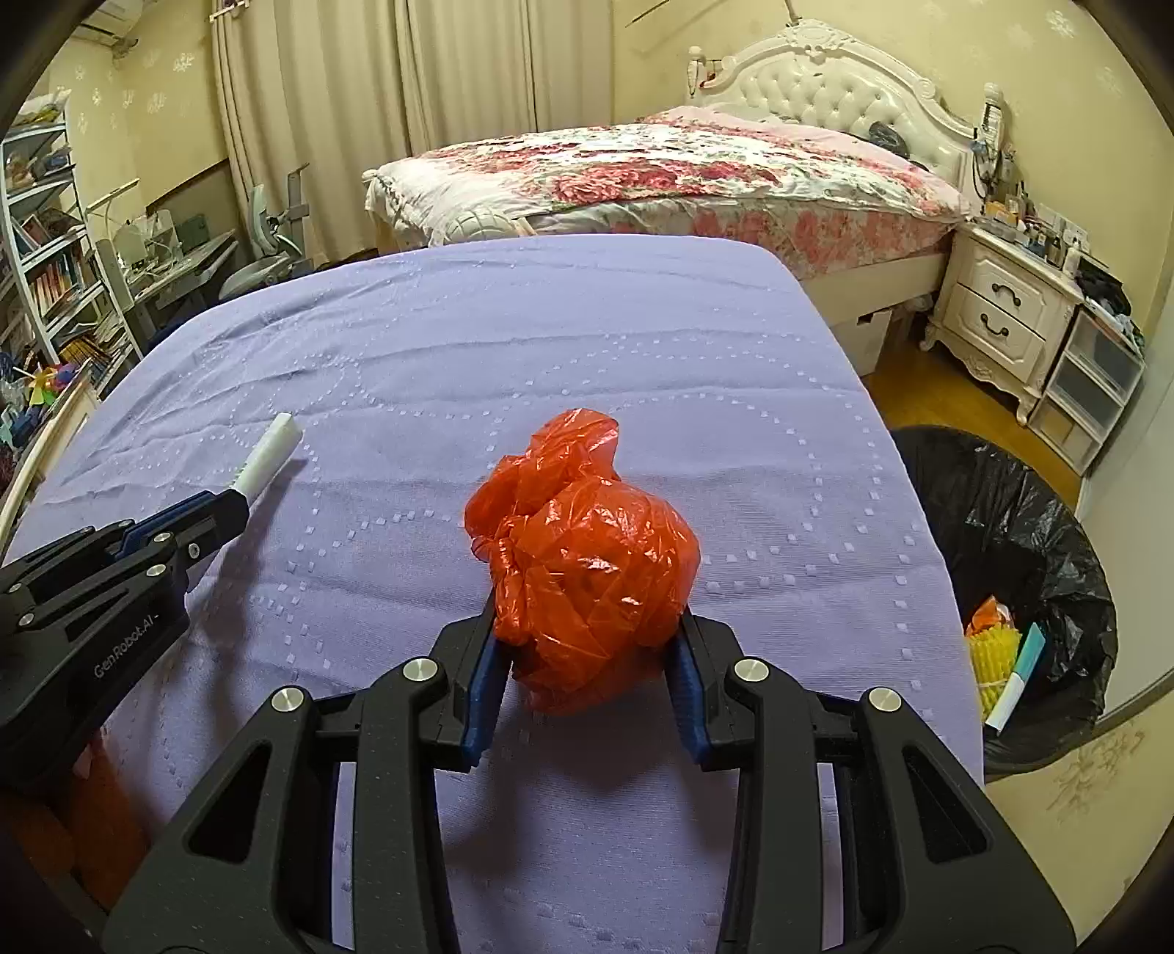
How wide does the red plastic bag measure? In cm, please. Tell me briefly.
Best guess: 4.4 cm.
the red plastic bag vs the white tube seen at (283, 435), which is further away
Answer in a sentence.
I think the white tube.
